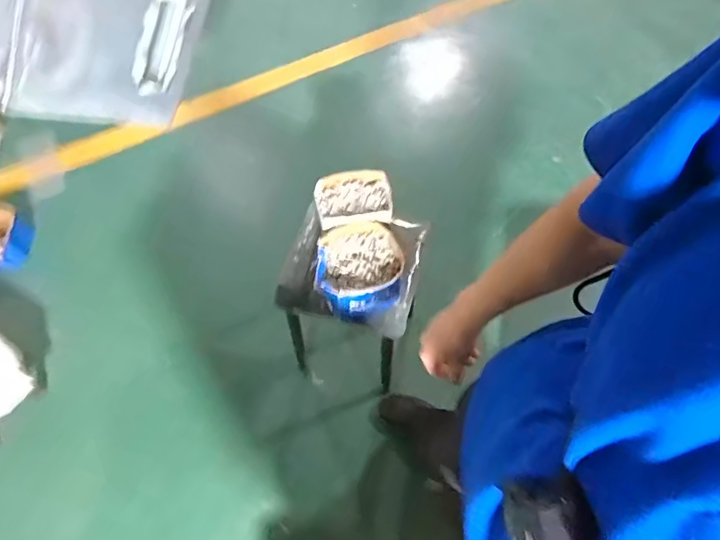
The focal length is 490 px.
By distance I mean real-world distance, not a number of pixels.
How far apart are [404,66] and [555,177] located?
73.3 centimetres

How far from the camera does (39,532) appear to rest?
4.115ft

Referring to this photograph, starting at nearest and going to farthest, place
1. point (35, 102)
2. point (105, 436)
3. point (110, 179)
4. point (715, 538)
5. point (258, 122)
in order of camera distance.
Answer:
point (715, 538), point (35, 102), point (105, 436), point (110, 179), point (258, 122)

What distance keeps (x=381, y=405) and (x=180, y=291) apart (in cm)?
79.9

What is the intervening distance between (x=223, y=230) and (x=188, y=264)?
16.7 cm

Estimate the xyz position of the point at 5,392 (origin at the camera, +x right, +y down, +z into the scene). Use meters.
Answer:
(-0.887, 0.306, 1.233)

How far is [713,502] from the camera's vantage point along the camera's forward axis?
18.9 cm

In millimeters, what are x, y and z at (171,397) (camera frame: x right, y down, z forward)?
(-539, 364, 1406)

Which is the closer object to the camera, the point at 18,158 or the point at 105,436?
the point at 105,436

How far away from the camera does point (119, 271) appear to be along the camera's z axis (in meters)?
1.626

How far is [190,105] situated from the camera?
174.9cm

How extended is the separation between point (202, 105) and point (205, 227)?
1.478ft

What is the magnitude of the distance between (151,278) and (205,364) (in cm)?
42.0

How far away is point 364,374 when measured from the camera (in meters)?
1.311

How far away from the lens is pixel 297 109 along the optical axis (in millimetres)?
1837

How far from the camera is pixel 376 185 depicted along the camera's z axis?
984 mm

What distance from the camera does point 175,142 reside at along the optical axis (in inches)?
67.77

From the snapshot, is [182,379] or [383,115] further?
[383,115]

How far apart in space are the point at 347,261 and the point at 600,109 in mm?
1217

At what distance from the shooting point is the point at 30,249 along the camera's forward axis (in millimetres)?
1509

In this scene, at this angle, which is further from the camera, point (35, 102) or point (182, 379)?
point (182, 379)

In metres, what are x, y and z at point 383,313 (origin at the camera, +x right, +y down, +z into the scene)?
(0.047, 0.086, 0.970)

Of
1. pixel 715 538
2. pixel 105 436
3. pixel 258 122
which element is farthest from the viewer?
pixel 258 122
